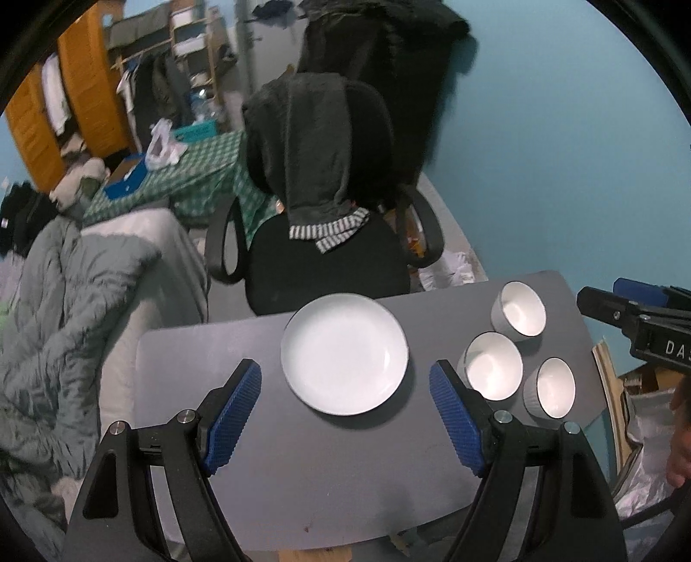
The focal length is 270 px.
The point at column 523, row 269 nearer to the lens than the small grey table near column 216, row 359?

no

Is the black office chair near column 328, row 260 nearer the camera than the white plate near column 343, row 353 is?

no

Guess how far the point at column 188, row 417 is from the lens. Give it in cm.

6.9 centimeters

Hey, which is nearer the camera, the point at column 433, row 207 or the point at column 244, row 391?

the point at column 244, row 391

Find the distance between the white plate near column 343, row 353 and the point at column 332, row 152. Give it in cm.

60.9 centimeters

Less than 30 centimeters from the camera: is that where the point at column 332, row 152 is?

no

Compute the depth of the point at column 321, row 319 in camera coordinates. Give it in cm.

40.0 centimeters

